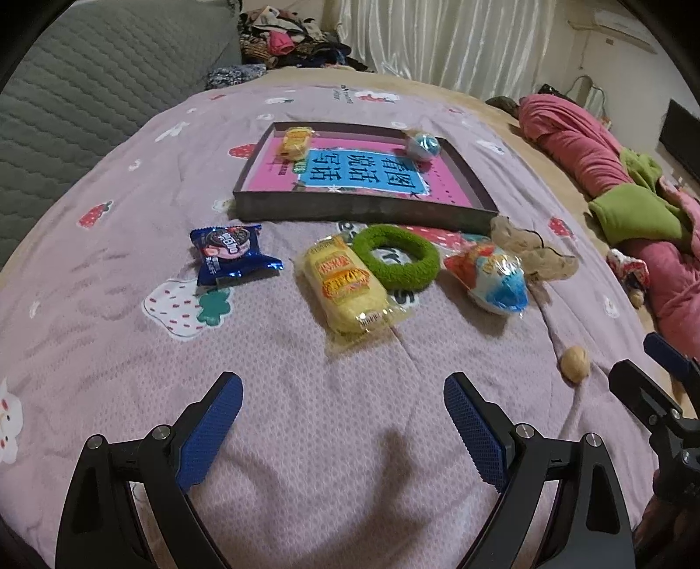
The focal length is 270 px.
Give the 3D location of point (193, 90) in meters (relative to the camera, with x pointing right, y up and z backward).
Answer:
(-0.618, 0.845, -0.711)

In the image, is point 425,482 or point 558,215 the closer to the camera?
point 425,482

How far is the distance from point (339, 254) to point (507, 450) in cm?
16.9

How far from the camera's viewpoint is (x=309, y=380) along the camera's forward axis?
6.59 inches

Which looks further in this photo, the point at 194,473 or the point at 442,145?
the point at 442,145

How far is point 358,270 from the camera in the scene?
0.637 feet

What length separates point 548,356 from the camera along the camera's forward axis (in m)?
0.189

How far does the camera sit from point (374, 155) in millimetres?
378

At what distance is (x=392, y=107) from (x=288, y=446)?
73.7cm

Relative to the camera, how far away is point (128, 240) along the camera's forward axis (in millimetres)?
222

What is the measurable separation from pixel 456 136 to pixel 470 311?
47.6 cm

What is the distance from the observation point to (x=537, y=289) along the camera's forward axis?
9.17 inches

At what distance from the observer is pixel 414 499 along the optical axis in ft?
0.391

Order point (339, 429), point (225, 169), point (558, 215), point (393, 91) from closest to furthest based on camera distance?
point (339, 429), point (225, 169), point (558, 215), point (393, 91)

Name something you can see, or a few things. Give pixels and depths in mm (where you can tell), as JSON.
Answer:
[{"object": "blue cookie packet", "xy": [232, 254], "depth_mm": 199}, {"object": "walnut", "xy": [575, 359]}, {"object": "green ring", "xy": [395, 255]}, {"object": "yellow wafer pack", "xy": [350, 289], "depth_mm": 184}, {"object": "mesh bag", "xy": [532, 250]}, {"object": "yellow snack pack", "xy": [296, 142], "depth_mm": 334}]

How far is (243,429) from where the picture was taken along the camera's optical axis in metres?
0.140

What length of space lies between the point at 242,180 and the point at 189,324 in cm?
17.8

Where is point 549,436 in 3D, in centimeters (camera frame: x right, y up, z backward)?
(15.8, -10.6, -14.5)
